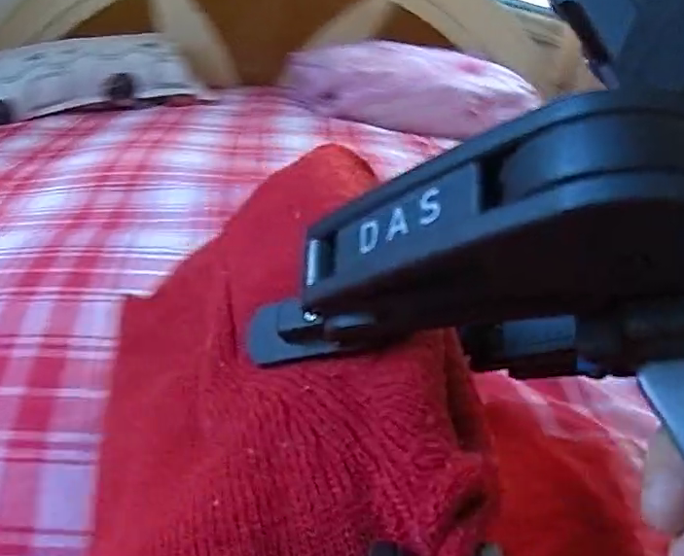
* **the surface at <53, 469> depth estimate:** 26.9cm
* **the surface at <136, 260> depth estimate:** 49.7cm
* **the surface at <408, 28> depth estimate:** 160.7cm
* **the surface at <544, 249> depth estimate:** 8.4cm
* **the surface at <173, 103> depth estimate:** 126.5cm
